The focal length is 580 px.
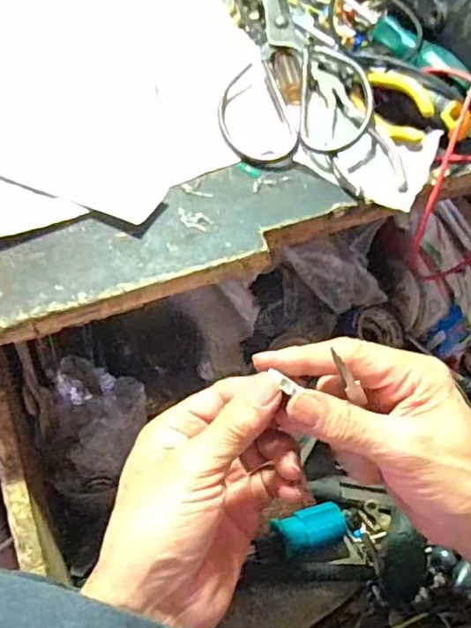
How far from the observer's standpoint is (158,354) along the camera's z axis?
0.447 m

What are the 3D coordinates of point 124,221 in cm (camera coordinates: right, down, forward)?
(-6.5, -5.4, 34.0)

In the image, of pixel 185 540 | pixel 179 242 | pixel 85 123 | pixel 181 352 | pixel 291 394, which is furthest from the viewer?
pixel 181 352

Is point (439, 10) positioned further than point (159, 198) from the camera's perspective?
Yes

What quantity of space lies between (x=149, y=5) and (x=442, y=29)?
0.729 feet

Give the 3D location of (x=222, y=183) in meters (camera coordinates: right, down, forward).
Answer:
(-0.008, -0.083, 0.366)

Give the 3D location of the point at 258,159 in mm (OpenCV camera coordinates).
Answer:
(15, -101, 374)

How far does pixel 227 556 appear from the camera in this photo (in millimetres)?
300

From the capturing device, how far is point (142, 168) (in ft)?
1.224

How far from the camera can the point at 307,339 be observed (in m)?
0.486

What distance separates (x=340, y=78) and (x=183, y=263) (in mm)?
193

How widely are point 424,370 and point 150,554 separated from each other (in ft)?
0.531

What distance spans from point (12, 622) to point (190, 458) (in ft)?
0.348

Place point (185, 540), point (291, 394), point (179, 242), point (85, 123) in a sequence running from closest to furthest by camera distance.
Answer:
point (185, 540) → point (291, 394) → point (179, 242) → point (85, 123)

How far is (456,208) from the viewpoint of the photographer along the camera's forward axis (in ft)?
1.540

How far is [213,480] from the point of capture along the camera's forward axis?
0.277 meters

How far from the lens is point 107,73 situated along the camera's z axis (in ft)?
1.363

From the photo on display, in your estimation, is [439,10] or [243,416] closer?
[243,416]

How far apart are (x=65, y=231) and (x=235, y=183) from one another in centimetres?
10.8

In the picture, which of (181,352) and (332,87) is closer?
(332,87)

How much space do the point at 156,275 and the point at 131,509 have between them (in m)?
0.124

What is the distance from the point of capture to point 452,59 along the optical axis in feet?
1.320

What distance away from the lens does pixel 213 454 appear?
27.9cm
